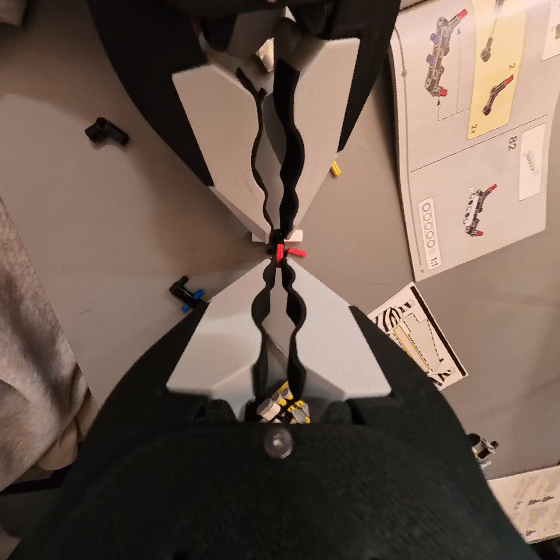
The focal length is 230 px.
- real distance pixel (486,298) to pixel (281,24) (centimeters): 27.7
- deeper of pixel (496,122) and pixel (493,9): pixel (496,122)
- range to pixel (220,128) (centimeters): 8.7
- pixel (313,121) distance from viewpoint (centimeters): 9.5
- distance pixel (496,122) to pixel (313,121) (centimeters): 17.4
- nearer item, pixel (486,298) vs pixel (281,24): pixel (281,24)
